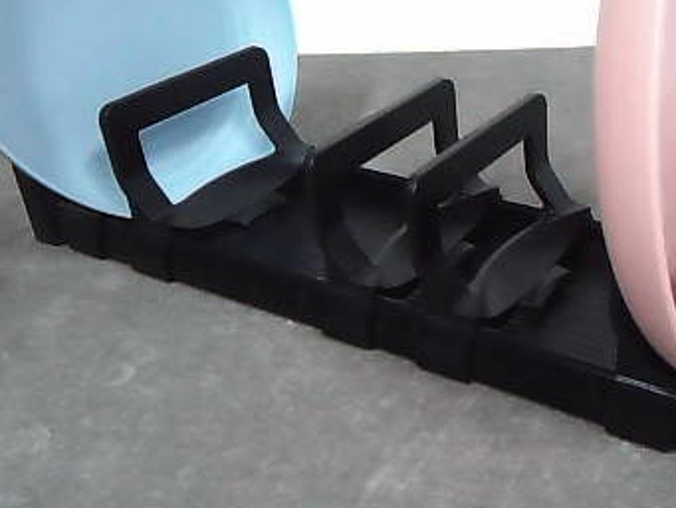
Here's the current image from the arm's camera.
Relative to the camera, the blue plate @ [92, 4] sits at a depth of 46 centimetres.
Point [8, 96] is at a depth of 42 centimetres.
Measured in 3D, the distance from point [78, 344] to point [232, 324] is 6 centimetres.
